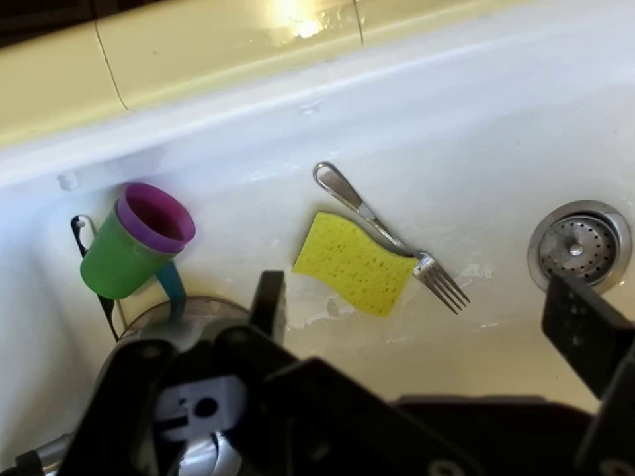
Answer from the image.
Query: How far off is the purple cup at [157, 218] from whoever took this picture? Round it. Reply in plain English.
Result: The purple cup at [157, 218] sits 19 inches from the camera.
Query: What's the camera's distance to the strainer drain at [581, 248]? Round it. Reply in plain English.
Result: The depth of the strainer drain at [581, 248] is 20 inches.
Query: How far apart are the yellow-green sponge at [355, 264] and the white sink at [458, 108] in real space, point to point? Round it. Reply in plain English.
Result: The 3D distance between the yellow-green sponge at [355, 264] and the white sink at [458, 108] comes to 7 inches.
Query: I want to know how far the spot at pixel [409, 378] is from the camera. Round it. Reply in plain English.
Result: Along the camera's viewing axis, the spot at pixel [409, 378] is 22 inches out.
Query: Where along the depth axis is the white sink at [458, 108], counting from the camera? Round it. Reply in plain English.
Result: The z-distance from the camera to the white sink at [458, 108] is 19 inches.
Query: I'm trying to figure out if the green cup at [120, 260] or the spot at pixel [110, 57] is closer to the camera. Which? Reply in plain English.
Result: Weighing the green cup at [120, 260] against the spot at pixel [110, 57] for camera distance, the nearer is the spot at pixel [110, 57].
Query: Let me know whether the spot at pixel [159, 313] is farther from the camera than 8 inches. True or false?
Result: True.
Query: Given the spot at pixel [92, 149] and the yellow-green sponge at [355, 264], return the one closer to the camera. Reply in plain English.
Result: Of the spot at pixel [92, 149] and the yellow-green sponge at [355, 264], the lower depth value goes to the spot at pixel [92, 149].
